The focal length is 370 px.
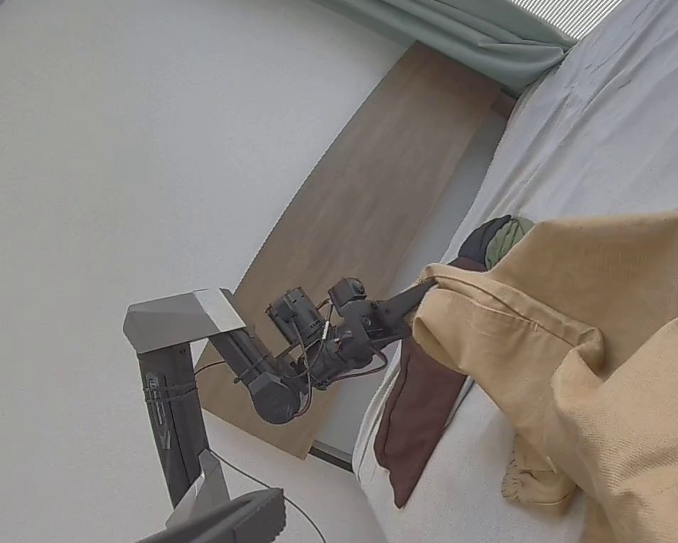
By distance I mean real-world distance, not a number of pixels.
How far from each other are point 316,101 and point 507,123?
69.1 centimetres

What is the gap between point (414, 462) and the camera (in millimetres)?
516

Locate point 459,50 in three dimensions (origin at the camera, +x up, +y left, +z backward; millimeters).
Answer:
(798, -378, -1161)

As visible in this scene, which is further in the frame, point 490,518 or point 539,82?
point 539,82

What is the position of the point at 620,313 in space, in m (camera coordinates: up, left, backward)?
(-0.024, -0.175, -0.185)

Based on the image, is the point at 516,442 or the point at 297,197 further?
the point at 297,197

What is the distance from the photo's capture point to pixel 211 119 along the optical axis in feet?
4.18

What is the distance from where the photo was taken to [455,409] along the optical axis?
1.615ft

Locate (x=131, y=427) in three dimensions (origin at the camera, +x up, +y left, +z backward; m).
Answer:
(-0.441, 0.651, -1.038)

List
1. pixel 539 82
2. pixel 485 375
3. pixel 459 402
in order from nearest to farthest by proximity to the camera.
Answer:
pixel 485 375 → pixel 459 402 → pixel 539 82

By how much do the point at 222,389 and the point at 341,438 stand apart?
1.196 ft

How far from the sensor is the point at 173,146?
49.09 inches

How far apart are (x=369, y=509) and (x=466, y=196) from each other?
1066 millimetres

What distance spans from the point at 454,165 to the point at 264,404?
1.04 metres

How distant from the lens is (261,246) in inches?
46.51

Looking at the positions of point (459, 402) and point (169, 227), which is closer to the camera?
point (459, 402)

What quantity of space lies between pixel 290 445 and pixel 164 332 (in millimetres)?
676

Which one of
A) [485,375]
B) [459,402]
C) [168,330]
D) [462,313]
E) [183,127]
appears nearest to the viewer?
[485,375]

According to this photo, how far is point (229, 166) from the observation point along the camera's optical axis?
1238 millimetres

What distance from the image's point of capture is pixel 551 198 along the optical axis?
0.54 meters

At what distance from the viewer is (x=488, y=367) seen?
27.2cm

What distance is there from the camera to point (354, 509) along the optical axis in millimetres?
991

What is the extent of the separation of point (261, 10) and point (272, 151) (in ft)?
2.29
